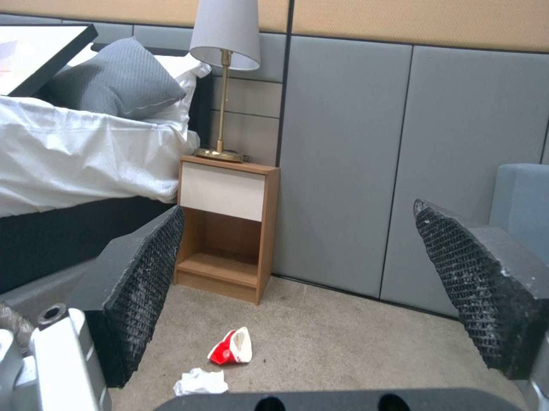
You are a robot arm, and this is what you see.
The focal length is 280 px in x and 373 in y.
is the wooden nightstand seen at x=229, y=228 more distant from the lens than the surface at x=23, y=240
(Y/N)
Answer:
Y.
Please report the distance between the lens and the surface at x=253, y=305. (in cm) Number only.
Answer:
113.4
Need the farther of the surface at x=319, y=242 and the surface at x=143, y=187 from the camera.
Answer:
surface at x=319, y=242
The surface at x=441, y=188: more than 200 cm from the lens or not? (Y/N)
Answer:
N.
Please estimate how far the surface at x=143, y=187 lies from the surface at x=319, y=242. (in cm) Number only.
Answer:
81.3
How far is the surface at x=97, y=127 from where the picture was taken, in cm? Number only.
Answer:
82.4
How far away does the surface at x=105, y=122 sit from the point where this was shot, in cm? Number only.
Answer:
85.9
